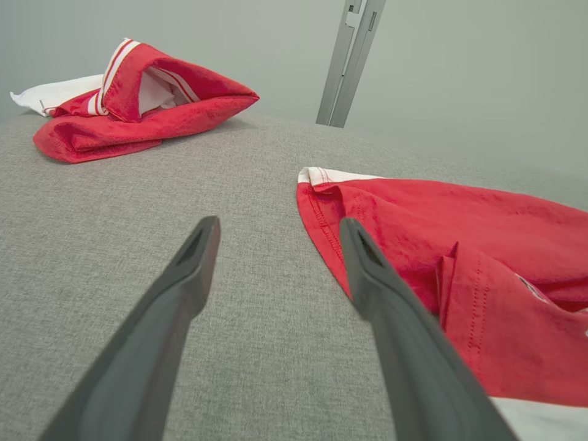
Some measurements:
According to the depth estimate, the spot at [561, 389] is 15.5 centimetres from the camera.
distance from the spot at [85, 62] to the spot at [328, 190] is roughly 72.6 centimetres
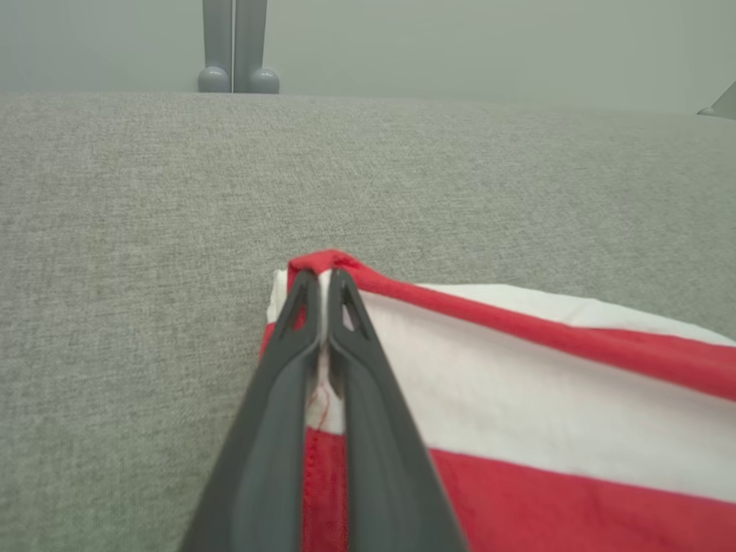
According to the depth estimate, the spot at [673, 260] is 20.4 centimetres from the camera.
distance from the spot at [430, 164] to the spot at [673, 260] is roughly 12.5 centimetres
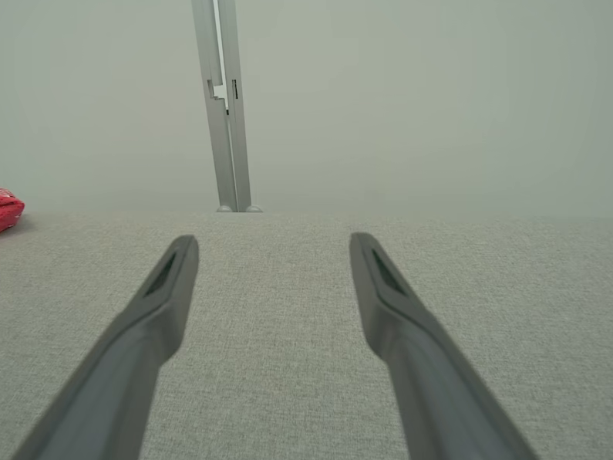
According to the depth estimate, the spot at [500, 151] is 73.0 centimetres from the camera.
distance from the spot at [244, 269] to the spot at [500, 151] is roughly 57.8 centimetres
